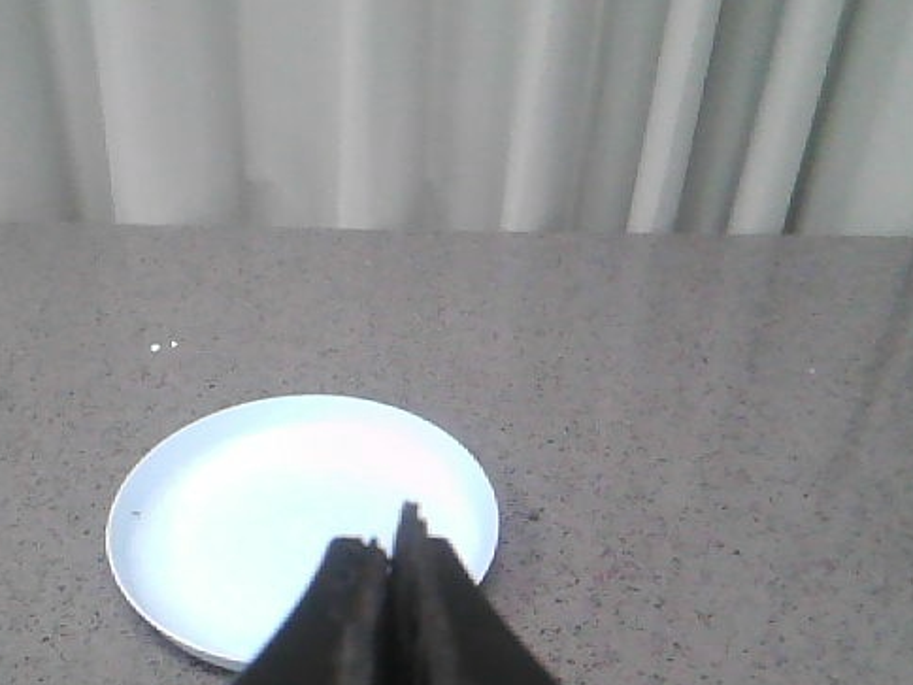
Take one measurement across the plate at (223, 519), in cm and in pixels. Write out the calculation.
Actual span ~ 18.2 cm
Edges: (117, 579), (471, 453)
Span in the image = sqrt((471 - 117)**2 + (579 - 453)**2) = 376 px
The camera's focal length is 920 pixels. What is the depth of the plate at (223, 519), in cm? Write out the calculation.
Distance = focal length * actual span / span in the image = 920 * 18.2 / 376 = 44.5 cm
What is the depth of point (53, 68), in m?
0.693
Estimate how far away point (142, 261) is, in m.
0.684
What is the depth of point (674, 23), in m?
0.664
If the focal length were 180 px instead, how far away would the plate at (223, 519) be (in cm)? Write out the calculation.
Distance = focal length * actual span / span in the image = 180 * 18.2 / 376 = 8.7 cm
